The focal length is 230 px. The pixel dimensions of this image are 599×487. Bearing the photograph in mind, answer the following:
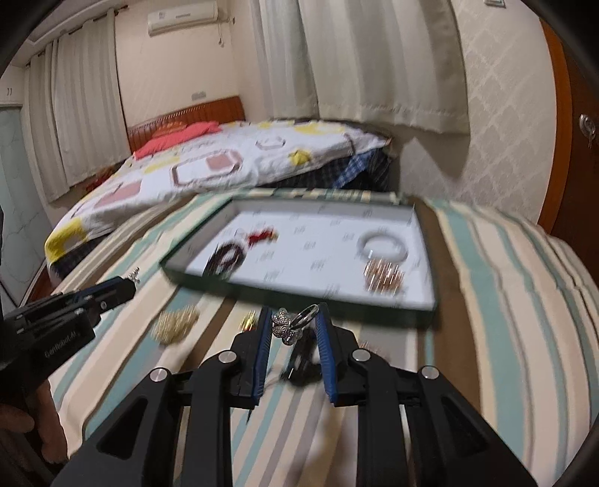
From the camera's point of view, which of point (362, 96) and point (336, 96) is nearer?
point (362, 96)

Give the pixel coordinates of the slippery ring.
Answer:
(295, 323)

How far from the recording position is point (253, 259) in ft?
1.017

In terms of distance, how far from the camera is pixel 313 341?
198mm

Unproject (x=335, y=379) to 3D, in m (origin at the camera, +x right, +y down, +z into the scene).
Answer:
(0.014, 0.041, 0.068)

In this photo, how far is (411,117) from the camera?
691 millimetres

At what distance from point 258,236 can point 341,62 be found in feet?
3.232

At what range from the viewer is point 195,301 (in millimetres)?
259

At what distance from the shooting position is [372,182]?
990 mm

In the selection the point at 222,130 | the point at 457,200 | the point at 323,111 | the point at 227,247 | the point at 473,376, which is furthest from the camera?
the point at 222,130

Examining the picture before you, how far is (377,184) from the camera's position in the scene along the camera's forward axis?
1.000 m

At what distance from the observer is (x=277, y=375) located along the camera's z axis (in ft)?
0.583

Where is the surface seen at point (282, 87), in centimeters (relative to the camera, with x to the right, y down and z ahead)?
(-6.2, -109.0, 119.1)

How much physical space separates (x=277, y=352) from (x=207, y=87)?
9.602 ft

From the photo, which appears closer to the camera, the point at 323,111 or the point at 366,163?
the point at 366,163

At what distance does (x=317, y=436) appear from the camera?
13.0 cm

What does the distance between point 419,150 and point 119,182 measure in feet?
4.340

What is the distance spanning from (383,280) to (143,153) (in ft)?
7.547
